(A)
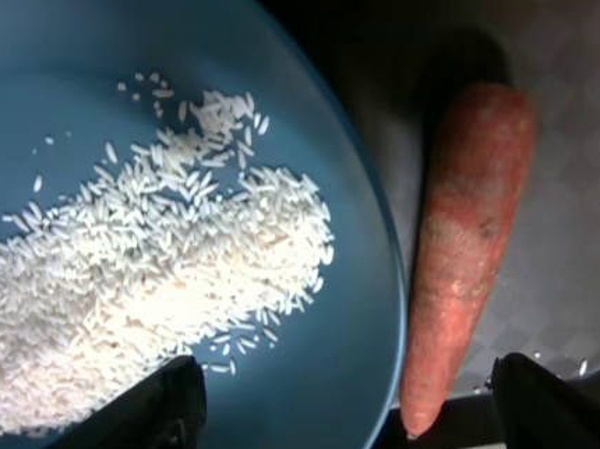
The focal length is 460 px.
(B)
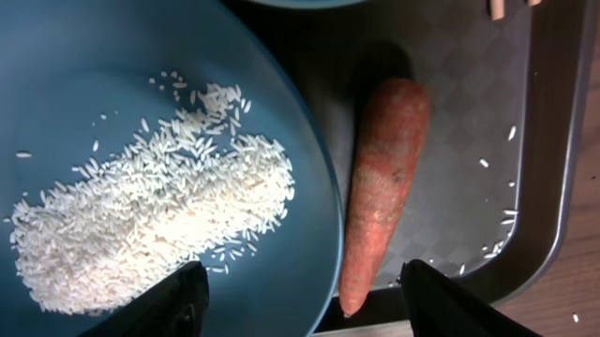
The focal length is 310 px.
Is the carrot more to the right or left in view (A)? right
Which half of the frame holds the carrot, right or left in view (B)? right
